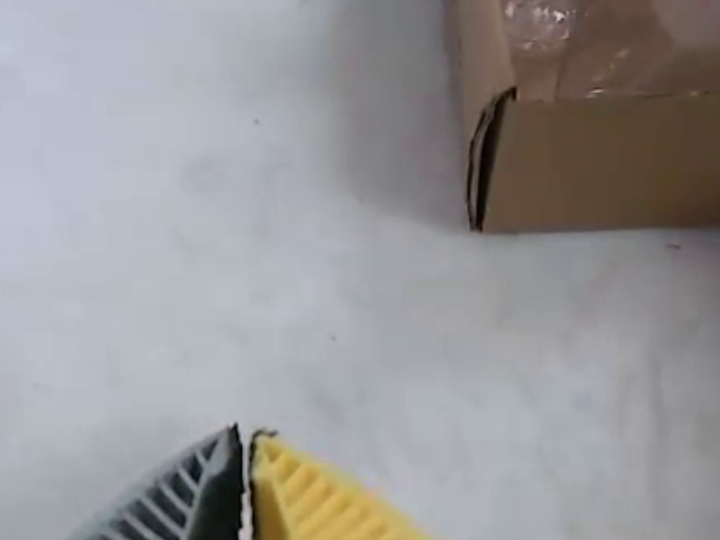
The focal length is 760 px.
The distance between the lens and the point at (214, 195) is 8.5 inches.
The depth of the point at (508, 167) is 7.3 inches.
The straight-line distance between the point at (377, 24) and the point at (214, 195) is 3.2 inches.
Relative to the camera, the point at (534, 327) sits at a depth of 7.7 inches.
